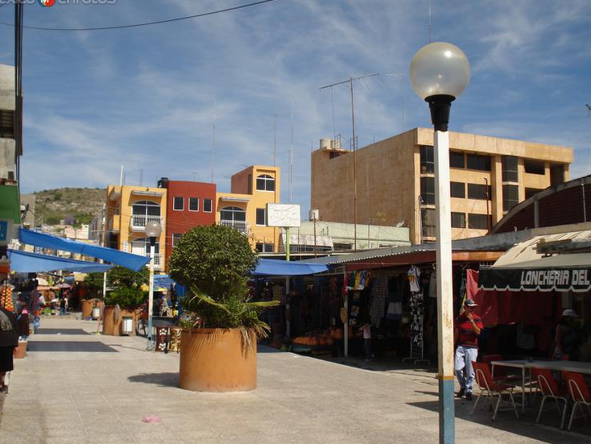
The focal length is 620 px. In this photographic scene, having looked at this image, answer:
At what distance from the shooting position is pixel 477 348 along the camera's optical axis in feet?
35.1

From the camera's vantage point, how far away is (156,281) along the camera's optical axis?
119 feet

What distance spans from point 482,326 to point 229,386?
4740 mm

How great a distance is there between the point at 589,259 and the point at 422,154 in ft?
152

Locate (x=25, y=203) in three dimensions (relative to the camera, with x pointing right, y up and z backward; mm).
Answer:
(-12913, 884, -29925)

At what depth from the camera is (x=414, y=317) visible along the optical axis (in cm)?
1532

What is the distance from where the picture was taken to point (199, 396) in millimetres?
10495

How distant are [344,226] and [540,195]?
100 feet

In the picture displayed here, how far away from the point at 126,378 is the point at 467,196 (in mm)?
48249

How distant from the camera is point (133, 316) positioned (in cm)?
2477

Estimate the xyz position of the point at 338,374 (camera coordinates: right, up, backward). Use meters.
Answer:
(0.96, -3.39, -13.83)

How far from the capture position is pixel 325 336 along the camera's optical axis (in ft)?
60.7

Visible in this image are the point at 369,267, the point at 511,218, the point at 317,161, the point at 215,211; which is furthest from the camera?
the point at 317,161

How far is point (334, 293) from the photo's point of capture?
19.1 meters

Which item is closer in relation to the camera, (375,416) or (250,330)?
(375,416)

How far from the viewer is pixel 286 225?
25.8 meters

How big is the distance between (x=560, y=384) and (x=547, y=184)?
2164 inches

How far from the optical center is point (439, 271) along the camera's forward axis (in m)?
4.74

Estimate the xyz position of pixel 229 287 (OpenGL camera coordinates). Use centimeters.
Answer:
(-121, -120, -1146)

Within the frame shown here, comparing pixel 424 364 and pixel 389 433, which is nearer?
pixel 389 433

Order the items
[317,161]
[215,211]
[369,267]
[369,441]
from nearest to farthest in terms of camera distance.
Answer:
1. [369,441]
2. [369,267]
3. [215,211]
4. [317,161]

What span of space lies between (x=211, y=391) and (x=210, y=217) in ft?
151

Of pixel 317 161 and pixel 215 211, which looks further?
pixel 317 161
